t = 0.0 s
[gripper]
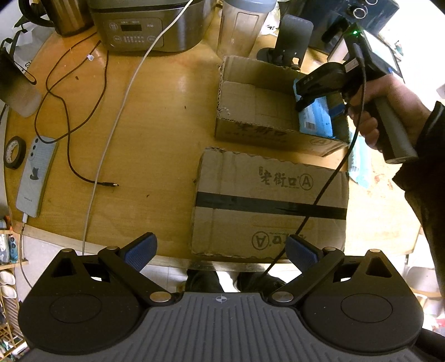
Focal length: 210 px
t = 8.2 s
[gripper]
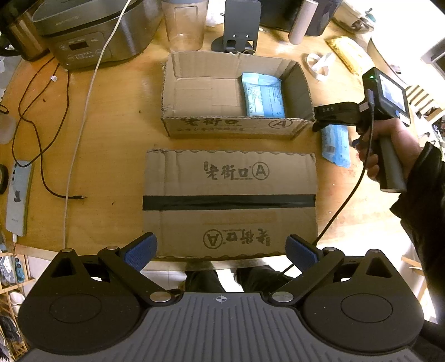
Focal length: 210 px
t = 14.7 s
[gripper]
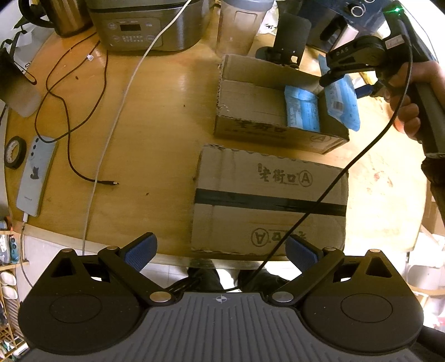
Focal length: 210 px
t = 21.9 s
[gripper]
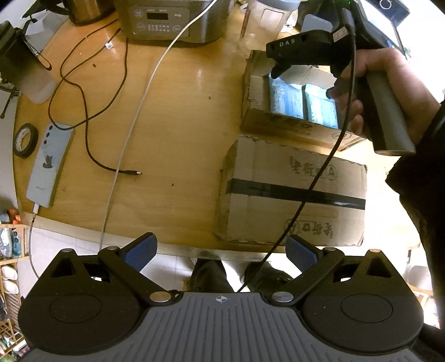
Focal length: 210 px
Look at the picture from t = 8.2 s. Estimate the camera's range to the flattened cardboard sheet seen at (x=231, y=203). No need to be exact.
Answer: roughly 236 mm
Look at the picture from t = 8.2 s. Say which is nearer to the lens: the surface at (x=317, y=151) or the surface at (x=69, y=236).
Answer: the surface at (x=69, y=236)
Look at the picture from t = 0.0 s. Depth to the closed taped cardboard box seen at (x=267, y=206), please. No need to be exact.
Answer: roughly 243 mm
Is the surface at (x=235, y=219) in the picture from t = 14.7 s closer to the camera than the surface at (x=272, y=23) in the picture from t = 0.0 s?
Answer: yes
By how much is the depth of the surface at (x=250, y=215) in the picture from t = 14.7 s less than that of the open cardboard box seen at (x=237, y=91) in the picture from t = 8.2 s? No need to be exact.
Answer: 102 mm
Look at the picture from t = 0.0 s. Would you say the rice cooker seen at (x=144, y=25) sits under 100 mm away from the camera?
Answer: no
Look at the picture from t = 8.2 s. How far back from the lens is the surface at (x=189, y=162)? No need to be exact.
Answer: roughly 237 mm
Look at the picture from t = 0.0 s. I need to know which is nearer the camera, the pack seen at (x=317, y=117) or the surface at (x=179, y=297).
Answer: the surface at (x=179, y=297)
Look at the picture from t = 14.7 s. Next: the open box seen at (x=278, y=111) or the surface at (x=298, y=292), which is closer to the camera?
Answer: the surface at (x=298, y=292)
